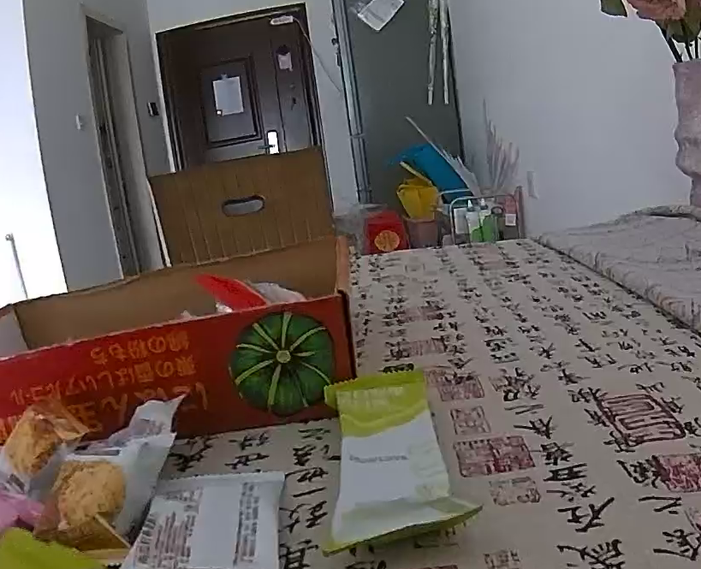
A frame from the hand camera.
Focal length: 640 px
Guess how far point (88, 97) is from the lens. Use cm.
343.0
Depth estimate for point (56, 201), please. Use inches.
113.9
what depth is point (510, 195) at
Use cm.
221.7
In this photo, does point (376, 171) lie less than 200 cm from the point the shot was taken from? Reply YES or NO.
NO
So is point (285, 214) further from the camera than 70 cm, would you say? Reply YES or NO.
YES
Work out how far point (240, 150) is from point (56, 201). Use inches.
87.2
